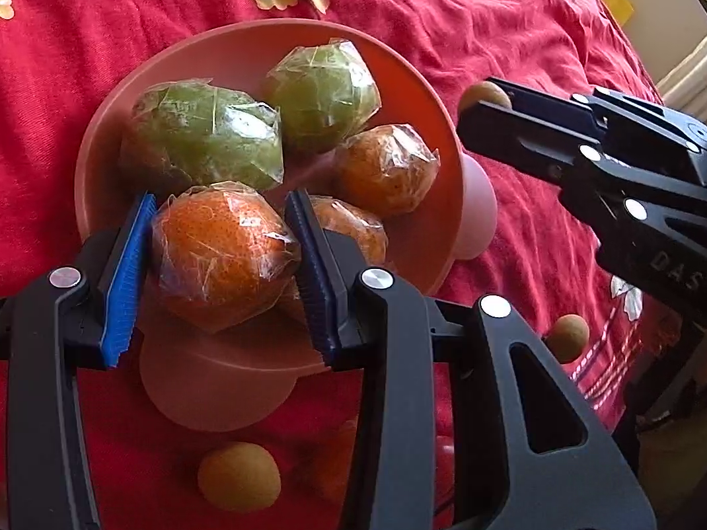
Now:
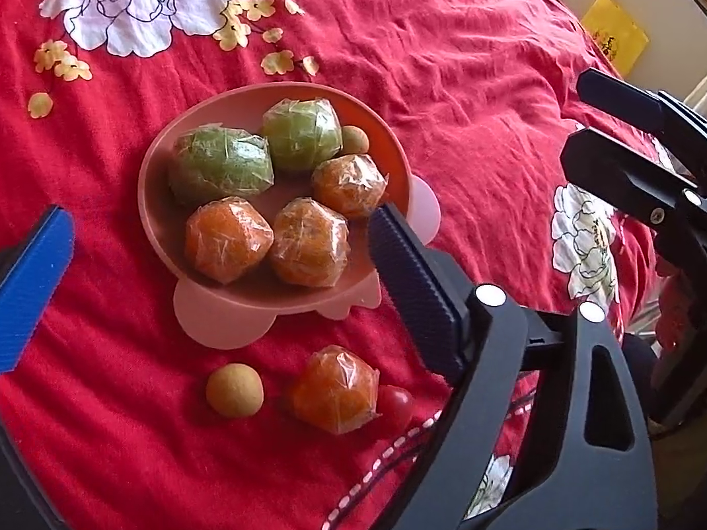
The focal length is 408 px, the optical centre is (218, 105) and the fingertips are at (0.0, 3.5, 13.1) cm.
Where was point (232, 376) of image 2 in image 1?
[235, 462]
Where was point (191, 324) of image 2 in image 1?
[167, 398]
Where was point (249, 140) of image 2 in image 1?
[251, 109]
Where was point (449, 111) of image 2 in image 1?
[486, 67]
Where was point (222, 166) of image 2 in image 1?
[203, 145]
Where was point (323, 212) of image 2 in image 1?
[349, 214]
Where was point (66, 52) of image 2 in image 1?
out of view
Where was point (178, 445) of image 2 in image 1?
out of view
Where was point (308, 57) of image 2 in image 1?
out of view
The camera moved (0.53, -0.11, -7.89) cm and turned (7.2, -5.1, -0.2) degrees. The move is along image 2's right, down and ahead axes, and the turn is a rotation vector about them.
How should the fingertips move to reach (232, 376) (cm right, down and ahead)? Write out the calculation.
In image 1: (235, 462)
Lens distortion: too large to triangulate
Depth ≈ 14.9 cm
Right of the camera ≈ 0.6 cm
Down from the camera ≈ 11.8 cm
From the fingertips = (right, down, depth) − fingertips = (0.6, 11.8, 14.9) − (0.0, 3.5, 13.1) = (0.6, 8.3, 1.8) cm
Would closing now pinch that exact spot? no
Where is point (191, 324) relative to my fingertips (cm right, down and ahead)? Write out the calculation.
In image 1: (167, 398)
Lens distortion: too large to triangulate
Depth ≈ 16.3 cm
Right of the camera ≈ -1.2 cm
Down from the camera ≈ 9.8 cm
From the fingertips = (right, down, depth) − fingertips = (-1.2, 9.8, 16.3) − (0.0, 3.5, 13.1) = (-1.2, 6.3, 3.2) cm
Would closing now pinch that exact spot? no
